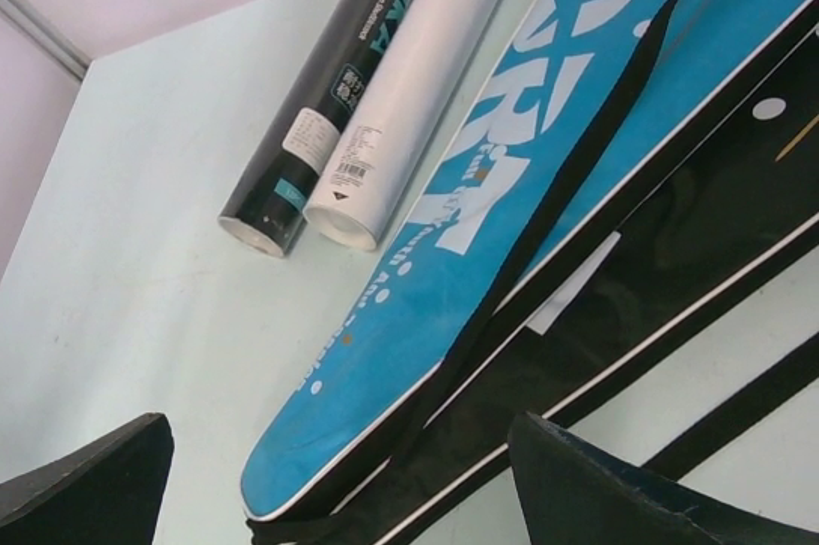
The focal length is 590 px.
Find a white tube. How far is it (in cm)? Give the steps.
Pixel: (356, 196)
Edge pixels: (365, 93), (433, 127)
Size in the image = √((433 − 365)² + (127 − 93)²) = 76 px
Physical size ≈ 6.1 cm
Depth = focal length × physical size / size in the image = 590 × 6.1 / 76 = 47.4 cm
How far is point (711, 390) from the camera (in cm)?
34.2
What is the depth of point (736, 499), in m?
0.32
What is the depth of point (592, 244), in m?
0.35
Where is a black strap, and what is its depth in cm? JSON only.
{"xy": [761, 396], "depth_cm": 32.9}
